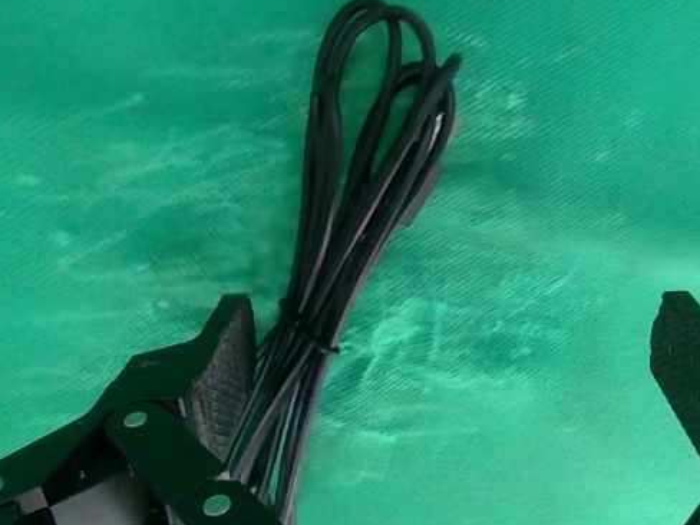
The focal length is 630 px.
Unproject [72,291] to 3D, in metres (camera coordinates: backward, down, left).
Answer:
(-0.173, 0.008, 0.072)

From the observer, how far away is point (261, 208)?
0.171m

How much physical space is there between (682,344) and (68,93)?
0.500ft

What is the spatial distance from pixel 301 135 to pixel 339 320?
1.99 inches

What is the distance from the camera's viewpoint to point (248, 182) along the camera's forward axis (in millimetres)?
168

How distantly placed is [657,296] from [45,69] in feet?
0.605

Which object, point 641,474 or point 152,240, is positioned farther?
point 641,474

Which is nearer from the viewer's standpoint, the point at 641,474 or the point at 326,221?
the point at 326,221

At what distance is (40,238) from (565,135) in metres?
0.143

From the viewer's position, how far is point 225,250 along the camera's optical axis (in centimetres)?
17.4

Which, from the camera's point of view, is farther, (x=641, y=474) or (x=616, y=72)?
(x=641, y=474)

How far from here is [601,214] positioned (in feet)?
0.600

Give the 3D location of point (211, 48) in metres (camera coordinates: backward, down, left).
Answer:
(-0.157, -0.052, 0.033)

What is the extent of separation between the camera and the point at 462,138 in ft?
0.559

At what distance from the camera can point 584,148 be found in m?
0.176

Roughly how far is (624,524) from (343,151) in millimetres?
177

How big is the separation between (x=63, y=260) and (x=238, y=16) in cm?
7.7

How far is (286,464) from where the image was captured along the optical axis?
0.188 meters

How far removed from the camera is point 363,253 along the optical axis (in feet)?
0.559

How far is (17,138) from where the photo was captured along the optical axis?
6.26 inches

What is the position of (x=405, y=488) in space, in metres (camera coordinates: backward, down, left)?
(-0.207, 0.076, -0.019)
